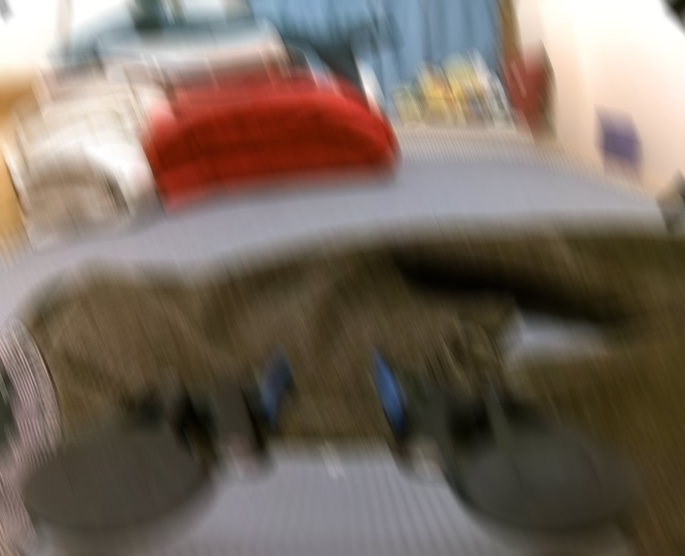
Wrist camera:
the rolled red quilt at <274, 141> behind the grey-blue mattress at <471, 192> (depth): 5 inches.
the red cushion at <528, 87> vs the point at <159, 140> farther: The red cushion at <528, 87>.
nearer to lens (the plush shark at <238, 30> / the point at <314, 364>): The point at <314, 364>.
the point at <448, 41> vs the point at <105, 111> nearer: The point at <105, 111>.
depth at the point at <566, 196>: 20 inches.
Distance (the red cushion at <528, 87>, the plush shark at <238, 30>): 50 inches.
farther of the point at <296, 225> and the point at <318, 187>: The point at <318, 187>.
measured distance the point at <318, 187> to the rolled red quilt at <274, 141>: 6 inches.
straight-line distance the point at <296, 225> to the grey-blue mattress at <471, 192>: 13 inches.
